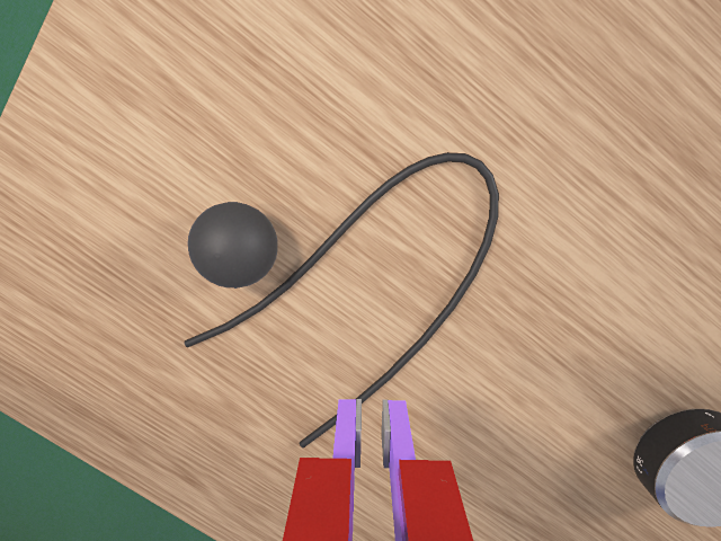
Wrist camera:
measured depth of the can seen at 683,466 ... 284 millimetres
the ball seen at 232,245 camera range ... 234 millimetres
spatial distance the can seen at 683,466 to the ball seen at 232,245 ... 349 millimetres
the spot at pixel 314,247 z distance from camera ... 288 millimetres
